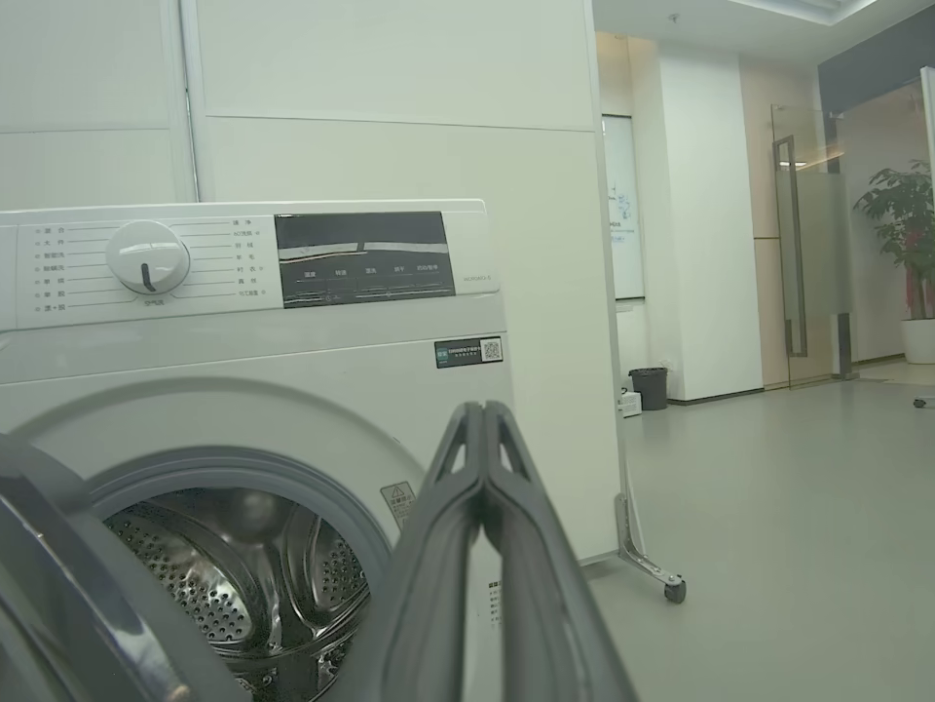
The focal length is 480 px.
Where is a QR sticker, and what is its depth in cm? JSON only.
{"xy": [468, 352], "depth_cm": 40.6}
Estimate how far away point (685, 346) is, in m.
3.375
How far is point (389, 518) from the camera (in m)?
0.414
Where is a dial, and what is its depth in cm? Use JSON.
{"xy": [147, 255], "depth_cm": 31.6}
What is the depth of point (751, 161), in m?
3.361
